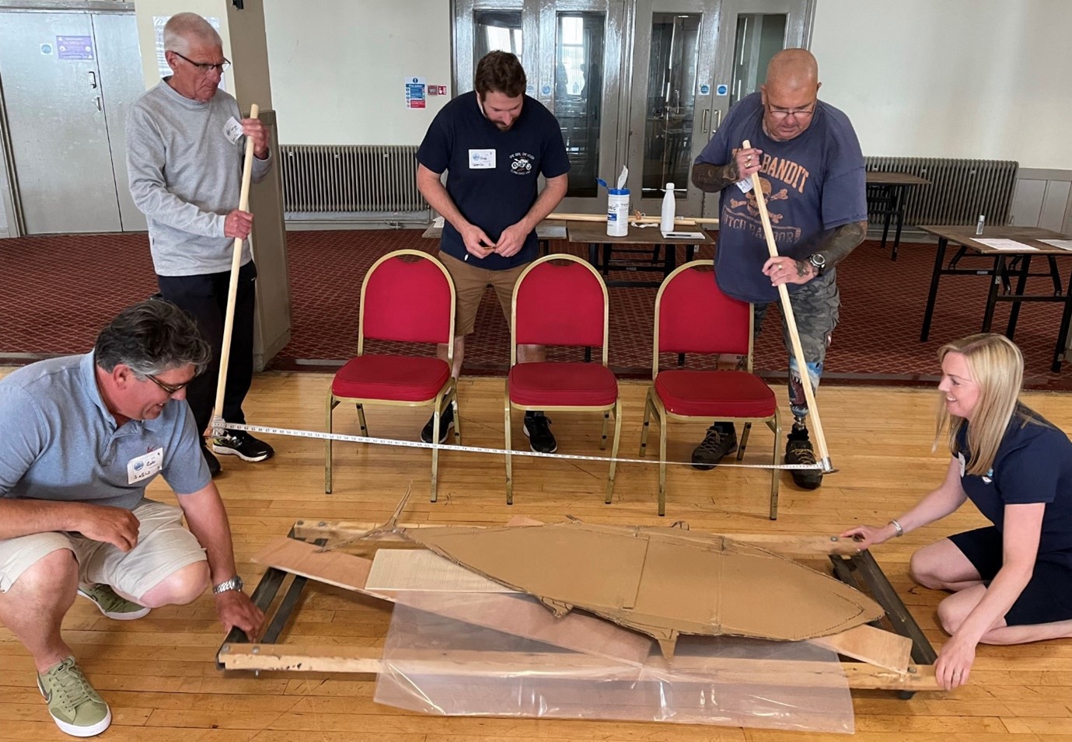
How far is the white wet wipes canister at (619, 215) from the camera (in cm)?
434.8
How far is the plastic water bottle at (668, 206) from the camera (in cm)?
449.6
